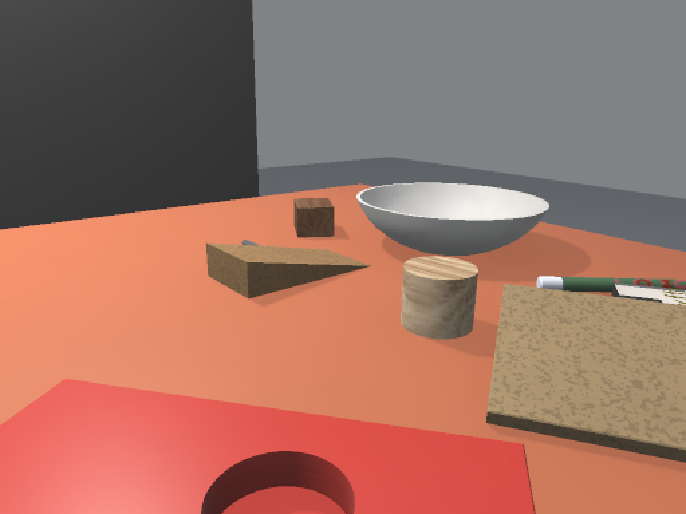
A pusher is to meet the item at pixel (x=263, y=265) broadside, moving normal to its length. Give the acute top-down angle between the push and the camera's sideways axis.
49 deg.

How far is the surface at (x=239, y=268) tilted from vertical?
1 deg.

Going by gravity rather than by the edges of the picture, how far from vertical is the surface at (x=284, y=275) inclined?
0 deg.

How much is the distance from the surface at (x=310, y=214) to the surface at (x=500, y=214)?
6.2 inches.

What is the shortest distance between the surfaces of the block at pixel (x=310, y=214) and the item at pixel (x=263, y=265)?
1.4 inches.

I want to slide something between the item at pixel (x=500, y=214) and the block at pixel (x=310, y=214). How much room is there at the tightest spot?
0.9 inches.

